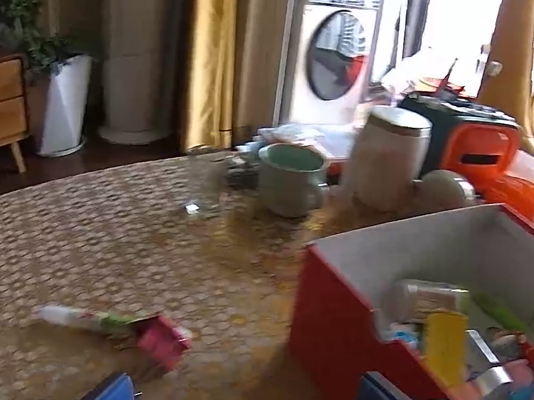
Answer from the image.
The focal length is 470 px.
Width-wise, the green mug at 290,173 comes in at 3.3 inches.
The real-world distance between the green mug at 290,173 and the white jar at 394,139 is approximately 5.9 inches.
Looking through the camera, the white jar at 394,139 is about 22.4 inches away.
